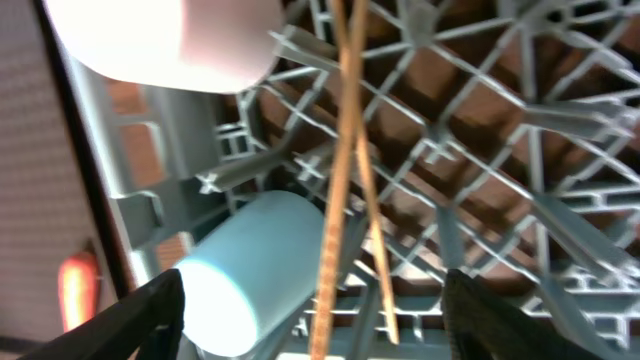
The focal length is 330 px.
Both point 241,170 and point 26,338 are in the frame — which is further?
point 26,338

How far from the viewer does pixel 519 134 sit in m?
0.178

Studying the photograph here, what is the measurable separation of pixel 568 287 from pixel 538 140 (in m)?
0.089

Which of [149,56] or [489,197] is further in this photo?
[489,197]

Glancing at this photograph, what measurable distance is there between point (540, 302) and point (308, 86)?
199mm

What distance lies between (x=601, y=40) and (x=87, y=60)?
0.228 metres

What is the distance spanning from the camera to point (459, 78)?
19.5cm

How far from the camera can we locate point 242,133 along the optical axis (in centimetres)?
23.1

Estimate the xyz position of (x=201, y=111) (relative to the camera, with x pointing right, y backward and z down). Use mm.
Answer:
(-81, -226, -47)

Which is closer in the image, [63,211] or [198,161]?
[198,161]

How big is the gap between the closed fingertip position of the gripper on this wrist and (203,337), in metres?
0.102

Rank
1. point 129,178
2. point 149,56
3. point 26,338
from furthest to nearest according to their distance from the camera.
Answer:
point 26,338, point 129,178, point 149,56

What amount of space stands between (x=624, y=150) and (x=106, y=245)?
0.415 m

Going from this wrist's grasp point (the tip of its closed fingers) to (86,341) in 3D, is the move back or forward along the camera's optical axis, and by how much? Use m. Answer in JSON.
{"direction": "back", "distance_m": 0.037}

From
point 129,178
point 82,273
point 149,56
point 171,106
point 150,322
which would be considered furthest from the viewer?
point 82,273

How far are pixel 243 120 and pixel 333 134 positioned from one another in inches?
2.58

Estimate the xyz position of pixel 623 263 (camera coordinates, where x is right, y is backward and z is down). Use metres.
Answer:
(0.108, -0.113, 0.030)

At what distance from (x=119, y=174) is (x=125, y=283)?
8.66 inches

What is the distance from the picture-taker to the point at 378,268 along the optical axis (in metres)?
0.215

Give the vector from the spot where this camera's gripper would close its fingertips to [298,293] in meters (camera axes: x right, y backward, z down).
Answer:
(-0.010, -0.088, 0.030)

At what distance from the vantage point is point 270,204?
20.4 centimetres

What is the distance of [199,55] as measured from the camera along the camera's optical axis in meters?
0.131

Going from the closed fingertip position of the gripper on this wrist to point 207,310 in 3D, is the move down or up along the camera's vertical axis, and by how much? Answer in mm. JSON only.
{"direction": "down", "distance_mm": 30}

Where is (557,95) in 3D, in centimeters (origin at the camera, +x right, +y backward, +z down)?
(12.9, -17.2, -4.4)

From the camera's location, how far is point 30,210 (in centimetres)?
34.9

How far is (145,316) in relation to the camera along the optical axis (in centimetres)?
7.4

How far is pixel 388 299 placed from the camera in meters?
0.219
